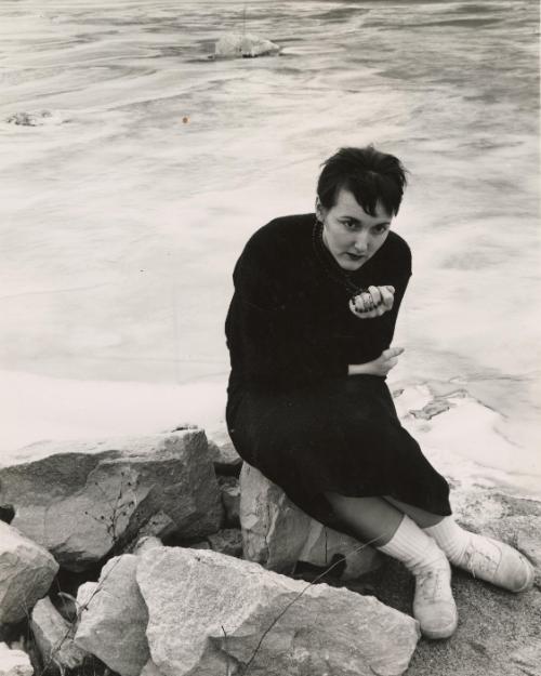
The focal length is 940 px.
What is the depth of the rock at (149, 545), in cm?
249.8
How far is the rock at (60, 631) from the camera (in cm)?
222.1
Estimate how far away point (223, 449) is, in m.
2.957
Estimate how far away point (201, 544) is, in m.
2.705
